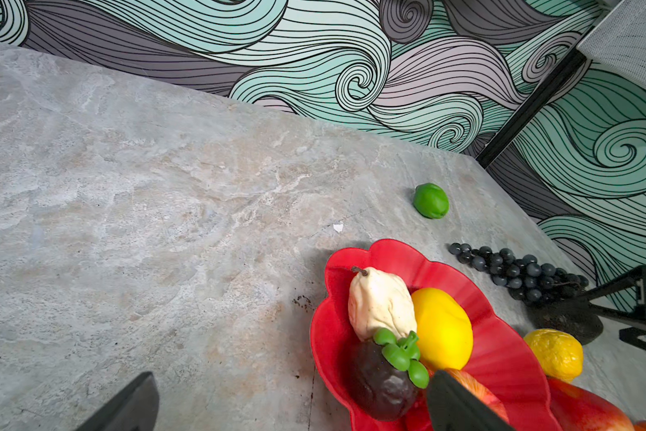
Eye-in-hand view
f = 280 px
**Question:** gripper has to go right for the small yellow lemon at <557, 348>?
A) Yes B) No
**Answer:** A)

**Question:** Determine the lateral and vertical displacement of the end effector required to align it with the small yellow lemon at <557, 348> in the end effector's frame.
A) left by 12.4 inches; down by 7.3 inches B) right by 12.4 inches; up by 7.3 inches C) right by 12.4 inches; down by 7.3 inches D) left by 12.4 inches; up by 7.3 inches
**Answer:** C)

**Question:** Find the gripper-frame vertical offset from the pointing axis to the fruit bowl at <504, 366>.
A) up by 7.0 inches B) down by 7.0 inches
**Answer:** B)

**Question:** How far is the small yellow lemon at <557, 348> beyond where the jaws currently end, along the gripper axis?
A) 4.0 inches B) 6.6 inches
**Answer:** B)

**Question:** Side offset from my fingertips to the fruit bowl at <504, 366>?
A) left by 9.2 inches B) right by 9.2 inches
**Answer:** B)

